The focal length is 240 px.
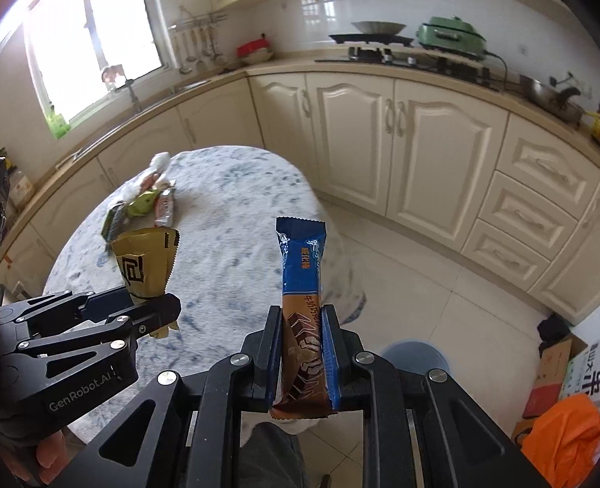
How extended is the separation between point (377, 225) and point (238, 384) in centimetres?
119.6

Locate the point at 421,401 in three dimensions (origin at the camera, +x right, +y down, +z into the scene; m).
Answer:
(0.041, 0.052, 0.060)

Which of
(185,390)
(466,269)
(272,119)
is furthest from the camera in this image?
(272,119)

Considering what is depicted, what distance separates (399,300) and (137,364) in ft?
3.042

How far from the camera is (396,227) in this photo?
43.88 inches

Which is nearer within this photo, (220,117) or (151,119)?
(151,119)

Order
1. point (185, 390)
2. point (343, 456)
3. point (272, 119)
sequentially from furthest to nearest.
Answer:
point (272, 119) → point (343, 456) → point (185, 390)

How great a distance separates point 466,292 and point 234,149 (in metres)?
1.029

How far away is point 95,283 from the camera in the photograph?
255 millimetres

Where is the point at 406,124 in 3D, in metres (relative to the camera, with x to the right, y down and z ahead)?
(0.377, -0.425, 0.722)

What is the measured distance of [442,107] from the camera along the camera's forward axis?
584 millimetres

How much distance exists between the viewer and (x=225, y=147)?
45.4cm

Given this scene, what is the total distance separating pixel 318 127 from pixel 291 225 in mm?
1013

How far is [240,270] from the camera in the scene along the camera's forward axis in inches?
9.17

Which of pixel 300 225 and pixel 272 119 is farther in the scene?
pixel 272 119

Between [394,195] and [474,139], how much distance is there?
0.460m

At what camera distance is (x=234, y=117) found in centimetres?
111.5

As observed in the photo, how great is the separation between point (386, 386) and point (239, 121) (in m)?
1.343

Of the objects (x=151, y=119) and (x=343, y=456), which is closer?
(x=343, y=456)

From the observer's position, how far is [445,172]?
2.421 ft

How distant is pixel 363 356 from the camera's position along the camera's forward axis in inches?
3.09

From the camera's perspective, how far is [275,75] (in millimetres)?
934

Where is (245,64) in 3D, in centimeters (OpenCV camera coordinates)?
(-40.8, -136.2, 143.2)
